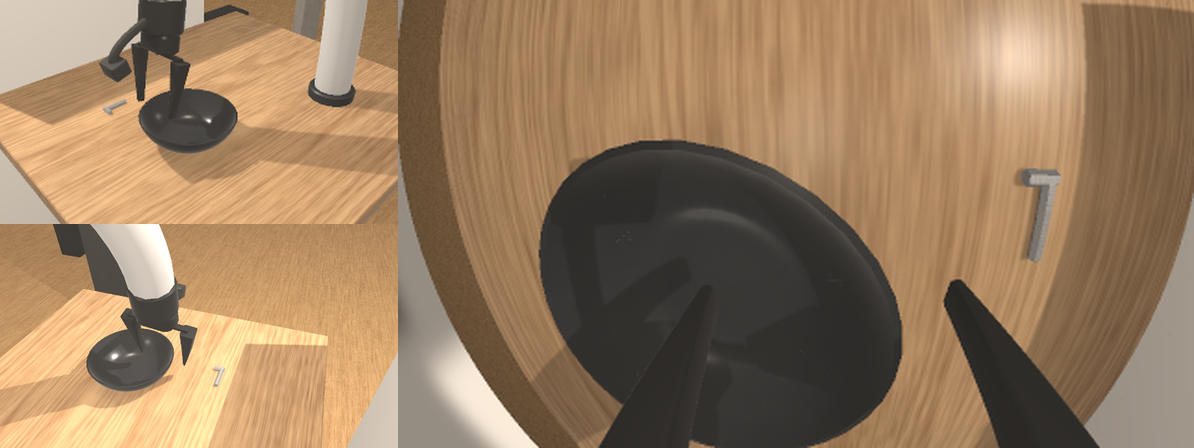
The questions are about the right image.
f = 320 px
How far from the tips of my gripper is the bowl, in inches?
Approximately 2.0in
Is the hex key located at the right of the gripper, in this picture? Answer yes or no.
Yes
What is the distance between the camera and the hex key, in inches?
Approximately 5.1in
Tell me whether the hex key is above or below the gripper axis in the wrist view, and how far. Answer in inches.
0.7in up
